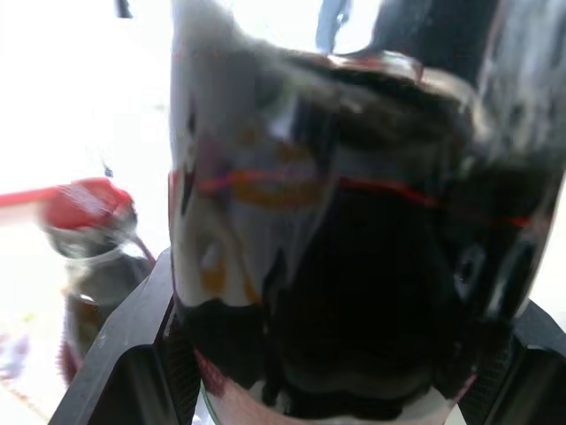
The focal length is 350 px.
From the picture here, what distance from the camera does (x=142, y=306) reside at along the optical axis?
0.216 ft

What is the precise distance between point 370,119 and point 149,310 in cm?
5.1

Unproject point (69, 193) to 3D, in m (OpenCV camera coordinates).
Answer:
(-0.066, -0.006, 0.107)

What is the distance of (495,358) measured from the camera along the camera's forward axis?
0.062 m

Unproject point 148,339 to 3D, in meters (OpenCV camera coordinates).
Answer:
(-0.023, 0.022, 0.060)

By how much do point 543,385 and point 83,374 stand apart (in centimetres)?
7.6

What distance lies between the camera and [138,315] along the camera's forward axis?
2.52 inches

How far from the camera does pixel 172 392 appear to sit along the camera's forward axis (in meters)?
0.065

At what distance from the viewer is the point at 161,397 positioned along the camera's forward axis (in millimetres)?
64

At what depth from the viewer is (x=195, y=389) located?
0.070 m

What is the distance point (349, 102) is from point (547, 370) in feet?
0.182

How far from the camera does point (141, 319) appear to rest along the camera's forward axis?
0.063m

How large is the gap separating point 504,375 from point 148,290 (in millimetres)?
68

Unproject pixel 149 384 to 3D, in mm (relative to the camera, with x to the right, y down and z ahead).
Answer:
(-24, 31, 62)

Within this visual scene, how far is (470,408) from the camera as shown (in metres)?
0.066

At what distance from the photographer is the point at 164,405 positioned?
0.212 feet
